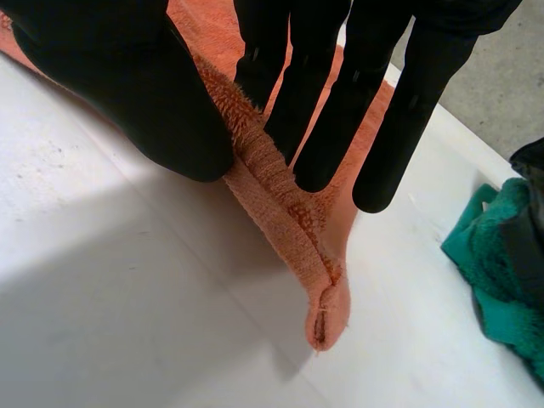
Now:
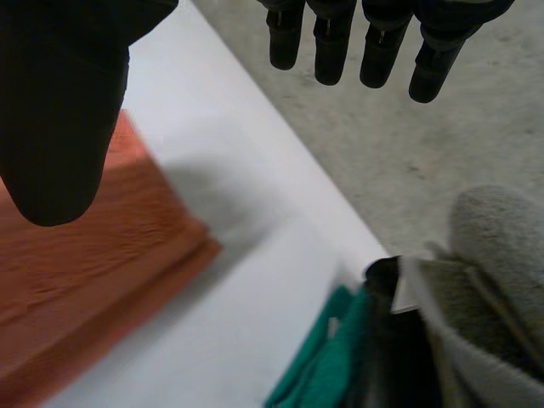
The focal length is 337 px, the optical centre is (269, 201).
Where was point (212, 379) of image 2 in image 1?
[403, 219]
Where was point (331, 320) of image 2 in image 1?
[483, 203]
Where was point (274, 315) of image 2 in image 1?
[434, 194]
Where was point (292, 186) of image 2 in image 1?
hidden
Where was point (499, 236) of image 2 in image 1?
out of view
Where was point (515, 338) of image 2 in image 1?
out of view
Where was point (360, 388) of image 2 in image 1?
[532, 204]
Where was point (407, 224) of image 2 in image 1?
out of view
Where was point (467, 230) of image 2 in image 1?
out of view
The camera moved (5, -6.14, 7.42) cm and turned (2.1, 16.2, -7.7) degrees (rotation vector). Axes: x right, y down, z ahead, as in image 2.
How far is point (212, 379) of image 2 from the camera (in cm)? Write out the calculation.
Match in image 1: (403, 219)
Lens distortion: small
With the camera's turn undone = (403, 219) rotated by (-2.1, -16.2, 7.7) degrees = (298, 240)
Shift in y = 240 − 379 = -139 px
Pixels from centre = 240 − 201 = 39 px
Depth = (focal length × move down − pixels from centre × move ahead) ÷ shift = (337 × (-6.14) − 39 × 7.42) ÷ (-139) = (-2069.18 − 289.38) ÷ (-139) = -2358.56 ÷ (-139) = 17.0 cm
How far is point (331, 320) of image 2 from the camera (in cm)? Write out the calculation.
Match in image 1: (483, 203)
Lens distortion: small
With the camera's turn undone = (483, 203) rotated by (-2.1, -16.2, 7.7) degrees = (365, 234)
Shift in y = 234 − 320 = -86 px
Pixels from centre = 234 − 201 = 33 px
Depth = (focal length × move down − pixels from centre × move ahead) ÷ shift = (337 × (-6.14) − 33 × 7.42) ÷ (-86) = (-2069.18 − 244.86) ÷ (-86) = -2314.04 ÷ (-86) = 26.9 cm
